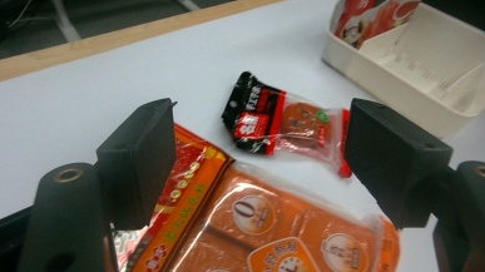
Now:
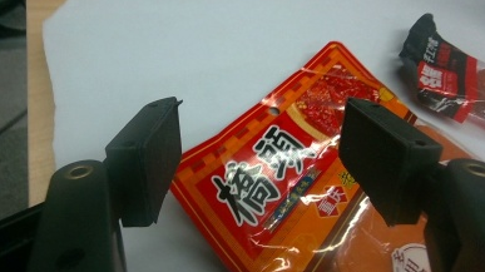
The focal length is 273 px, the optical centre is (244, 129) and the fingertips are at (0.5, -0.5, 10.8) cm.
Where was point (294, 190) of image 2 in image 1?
[131, 257]
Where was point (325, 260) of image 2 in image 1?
out of view
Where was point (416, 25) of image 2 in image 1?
[238, 83]
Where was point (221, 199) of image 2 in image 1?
out of view
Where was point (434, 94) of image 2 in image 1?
[248, 140]
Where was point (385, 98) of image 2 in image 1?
[208, 156]
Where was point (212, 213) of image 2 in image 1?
out of view
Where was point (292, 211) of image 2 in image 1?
out of view
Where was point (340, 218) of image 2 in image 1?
[160, 270]
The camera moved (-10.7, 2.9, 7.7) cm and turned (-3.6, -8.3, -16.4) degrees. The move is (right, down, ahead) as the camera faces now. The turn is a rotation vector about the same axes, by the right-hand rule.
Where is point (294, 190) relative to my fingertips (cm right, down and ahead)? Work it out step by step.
Match in image 1: (131, 257)
Lens distortion: small
With the camera's turn undone = (131, 257) rotated by (3.6, 8.3, 16.4) degrees = (150, 202)
Disparity in x = 150 - 294 = -144 px
Pixels from centre = 150 - 244 = -94 px
Depth = (focal length * move right - pixels from centre * move ahead) / disparity = (273 * (-10.7) - (-94) * 7.7) / (-144) = (-2921.1 - (-723.8)) / (-144) = -2197.3 / (-144) = 15.3 cm
Right of the camera = (x - centre x) * depth / focal length = (294 - 244) * 15.3 / 273 = 2.8 cm
Down from the camera = (y - centre y) * depth / focal length = (190 - 129) * 15.3 / 273 = 3.4 cm
Offset = (right, down, depth) - fingertips = (2.8, 3.4, 15.3) - (0.5, -0.5, 10.8) = (2.3, 3.9, 4.5) cm
Is that point where the fingertips would close? no
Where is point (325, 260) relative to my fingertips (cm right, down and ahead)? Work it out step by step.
Match in image 1: out of view, so can't triangulate
Estimated depth ≈ 12.6 cm
Right of the camera = (x - centre x) * depth / focal length = (325 - 244) * 12.6 / 273 = 3.7 cm
Down from the camera = (y - centre y) * depth / focal length = (260 - 129) * 12.6 / 273 = 6.0 cm
Offset = (right, down, depth) - fingertips = (3.7, 6.0, 12.6) - (0.5, -0.5, 10.8) = (3.2, 6.5, 1.8) cm
Is that point where the fingertips would close? no
